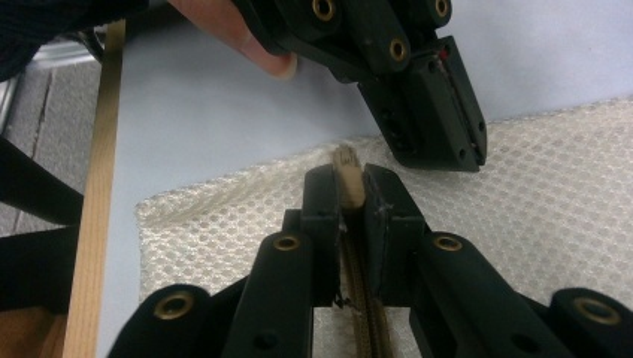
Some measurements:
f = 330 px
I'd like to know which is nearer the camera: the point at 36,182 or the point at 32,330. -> The point at 32,330.
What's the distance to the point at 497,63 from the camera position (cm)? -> Around 13.4 centimetres.
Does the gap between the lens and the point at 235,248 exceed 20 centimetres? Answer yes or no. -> No.
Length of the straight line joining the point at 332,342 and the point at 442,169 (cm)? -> Around 5.8 centimetres.
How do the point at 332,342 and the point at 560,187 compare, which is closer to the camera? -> The point at 332,342.
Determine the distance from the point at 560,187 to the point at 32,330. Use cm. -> Around 30.2 centimetres.
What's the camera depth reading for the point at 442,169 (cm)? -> Around 9.6 centimetres.
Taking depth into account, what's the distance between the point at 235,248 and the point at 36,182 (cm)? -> Around 25.4 centimetres.
